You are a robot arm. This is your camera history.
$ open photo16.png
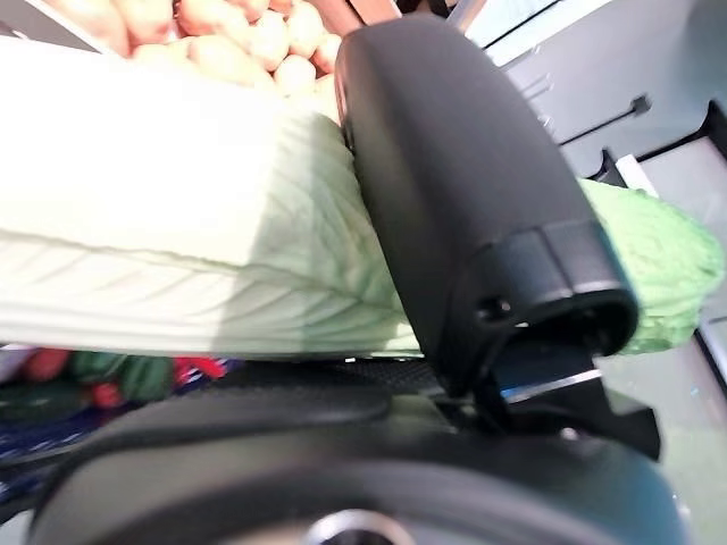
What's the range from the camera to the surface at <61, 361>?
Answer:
Looks like 0.447m.
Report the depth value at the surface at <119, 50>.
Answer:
About 0.309m from the camera.
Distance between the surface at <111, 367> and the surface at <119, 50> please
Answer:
Around 0.395m, point to point.
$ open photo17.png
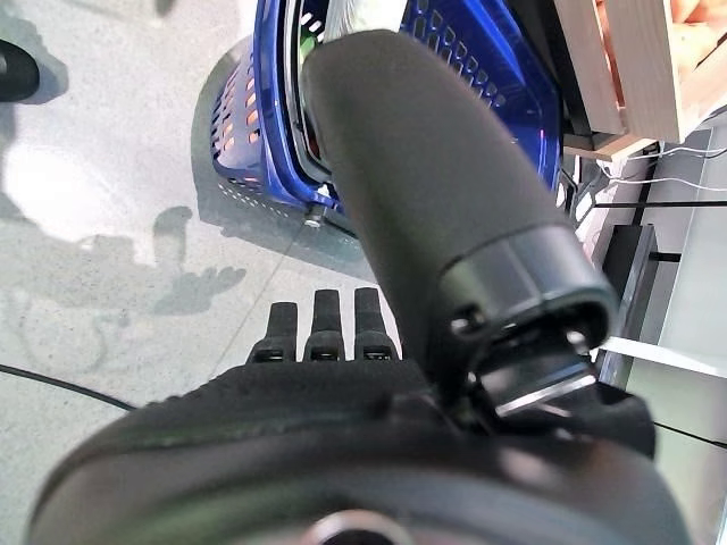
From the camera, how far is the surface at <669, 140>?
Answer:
Depth: 0.418m.
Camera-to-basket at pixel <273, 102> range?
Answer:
I'd estimate 0.244m.
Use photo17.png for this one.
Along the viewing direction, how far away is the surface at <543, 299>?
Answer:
Approximately 0.053m.
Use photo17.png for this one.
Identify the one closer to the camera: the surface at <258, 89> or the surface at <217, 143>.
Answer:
The surface at <258, 89>, by the look of it.
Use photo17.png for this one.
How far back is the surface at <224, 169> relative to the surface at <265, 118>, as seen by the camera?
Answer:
I'd say 0.193m.
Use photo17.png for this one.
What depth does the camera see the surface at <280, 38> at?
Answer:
I'd say 0.235m.
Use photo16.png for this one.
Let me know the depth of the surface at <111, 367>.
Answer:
It's 0.474m away.
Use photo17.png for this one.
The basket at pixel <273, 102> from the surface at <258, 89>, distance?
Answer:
That's roughly 0.019m.
